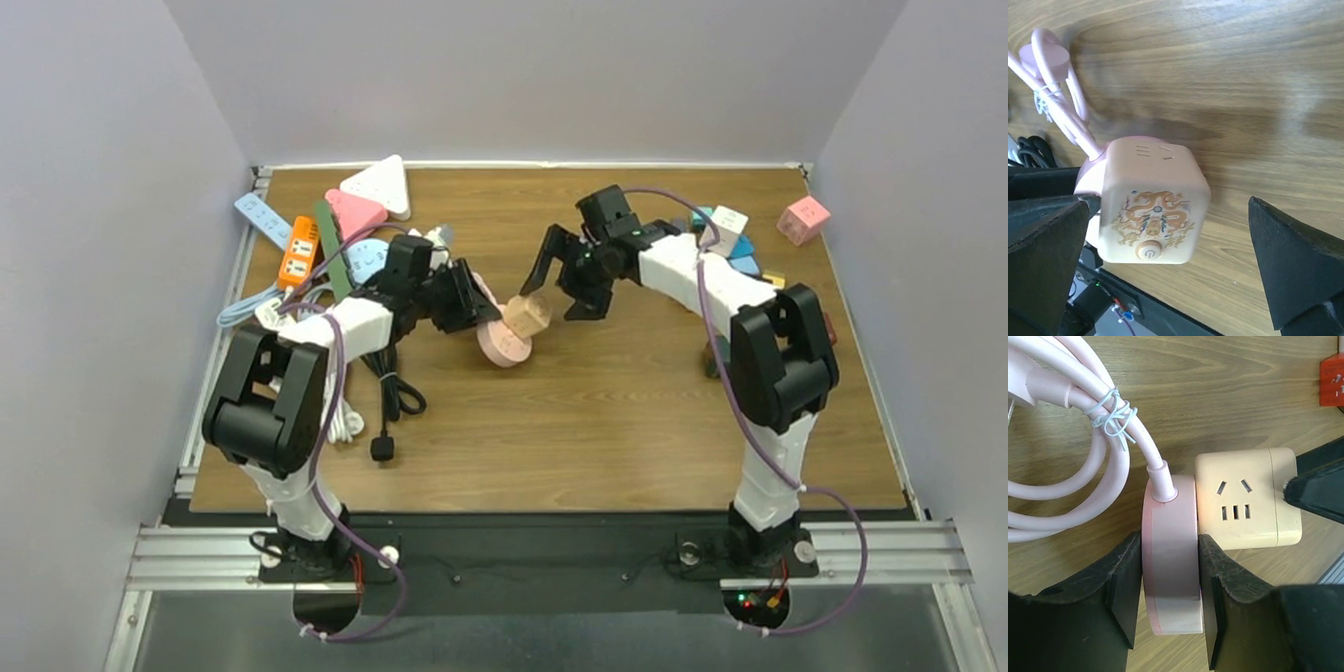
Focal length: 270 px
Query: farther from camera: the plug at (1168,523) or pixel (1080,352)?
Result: The plug at (1168,523)
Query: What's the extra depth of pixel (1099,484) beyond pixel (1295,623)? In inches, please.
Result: 3.6 in
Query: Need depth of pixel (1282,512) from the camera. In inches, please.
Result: 5.6 in
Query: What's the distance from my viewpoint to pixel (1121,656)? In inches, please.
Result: 3.7 in
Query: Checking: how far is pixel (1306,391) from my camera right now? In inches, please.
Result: 13.8 in
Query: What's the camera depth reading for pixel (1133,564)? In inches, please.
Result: 4.5 in
